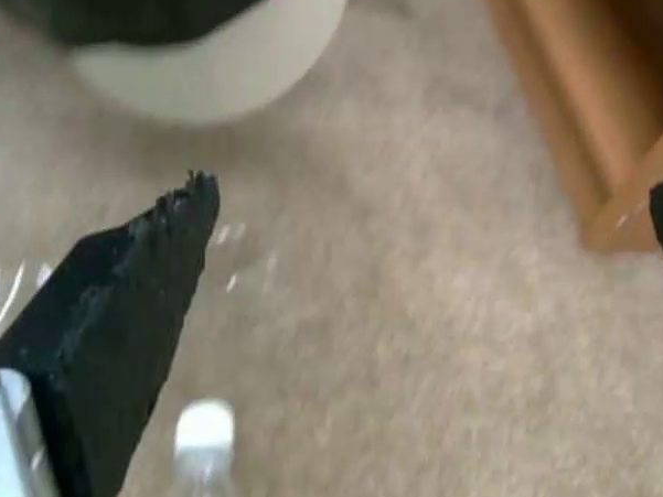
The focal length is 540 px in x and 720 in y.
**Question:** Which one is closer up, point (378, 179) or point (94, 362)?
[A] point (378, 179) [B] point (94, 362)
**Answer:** B

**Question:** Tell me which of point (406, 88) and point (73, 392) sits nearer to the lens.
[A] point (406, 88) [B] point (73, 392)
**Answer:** B

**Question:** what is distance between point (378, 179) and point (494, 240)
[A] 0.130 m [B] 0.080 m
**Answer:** A

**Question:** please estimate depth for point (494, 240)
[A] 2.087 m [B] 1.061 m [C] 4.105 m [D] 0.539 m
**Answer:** D

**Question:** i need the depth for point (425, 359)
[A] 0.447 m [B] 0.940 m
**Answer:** A

